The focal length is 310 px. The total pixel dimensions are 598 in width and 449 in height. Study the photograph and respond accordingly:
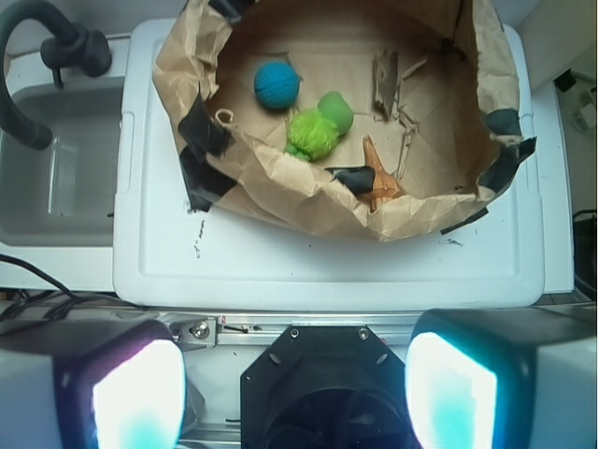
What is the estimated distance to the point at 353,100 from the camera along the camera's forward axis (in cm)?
30.0

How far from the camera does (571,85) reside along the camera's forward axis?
1.006 feet

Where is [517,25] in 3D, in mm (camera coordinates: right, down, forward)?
(258, -225, 305)

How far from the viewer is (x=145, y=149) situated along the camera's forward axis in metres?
0.30

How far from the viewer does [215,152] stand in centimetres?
18.4

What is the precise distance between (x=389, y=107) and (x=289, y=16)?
132mm

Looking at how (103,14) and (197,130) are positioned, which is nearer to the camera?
(197,130)

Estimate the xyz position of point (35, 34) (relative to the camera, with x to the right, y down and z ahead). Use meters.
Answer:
(-0.293, -0.229, 0.321)

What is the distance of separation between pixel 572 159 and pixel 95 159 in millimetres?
552

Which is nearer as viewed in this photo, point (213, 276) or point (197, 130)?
point (197, 130)

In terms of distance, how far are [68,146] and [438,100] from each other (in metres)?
0.44

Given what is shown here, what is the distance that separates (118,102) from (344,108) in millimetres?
260

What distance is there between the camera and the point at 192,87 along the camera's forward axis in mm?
182

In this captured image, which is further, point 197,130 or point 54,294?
point 54,294

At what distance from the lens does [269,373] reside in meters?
0.26

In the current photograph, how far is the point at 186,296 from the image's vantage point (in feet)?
0.95

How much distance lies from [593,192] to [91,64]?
1.855 ft

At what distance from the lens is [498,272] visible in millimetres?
290

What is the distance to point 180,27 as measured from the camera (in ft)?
0.67

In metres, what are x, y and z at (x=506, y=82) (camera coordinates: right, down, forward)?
(0.145, -0.095, 0.187)

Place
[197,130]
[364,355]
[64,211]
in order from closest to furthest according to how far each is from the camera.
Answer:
[197,130], [364,355], [64,211]

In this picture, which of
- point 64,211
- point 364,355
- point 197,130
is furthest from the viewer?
point 64,211

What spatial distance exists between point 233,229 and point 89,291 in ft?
0.55
